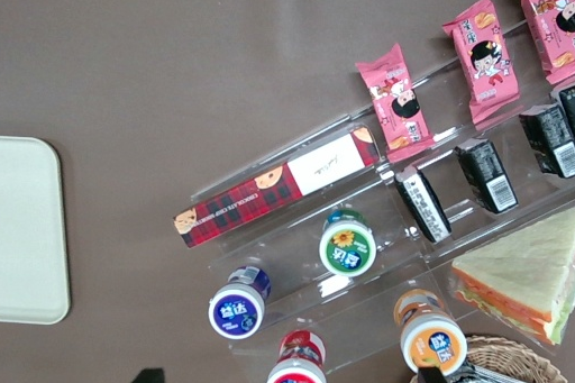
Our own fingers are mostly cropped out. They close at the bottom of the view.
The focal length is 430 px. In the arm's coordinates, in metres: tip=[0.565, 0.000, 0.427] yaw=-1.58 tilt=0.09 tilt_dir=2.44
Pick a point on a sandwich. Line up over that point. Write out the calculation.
Sandwich: pixel (523, 277)
Going straight down, the gripper lands at: (329, 221)
Gap right in the image ≈ 0.166 m
Gap up in the image ≈ -0.037 m
Image right, in the arm's axes = (cos(yaw), sin(yaw)) = (cos(-1.58), sin(-1.58)) = (-0.009, -1.000)
Image up, in the arm's axes = (-sin(yaw), cos(yaw)) = (1.000, -0.009)
Move = gap right × image right + gap up × image up = 0.166 × (-0.009, -1.000) + (-0.037) × (1.000, -0.009) = (-0.038, -0.166) m
New position = tip + move = (0.565, 0.000) + (-0.038, -0.166) = (0.527, -0.166) m
Distance to move = √((-0.038)² + (-0.166)²) = 0.170 m
Lined up already (within 0.02 m)? 0.170 ≥ 0.02, so no
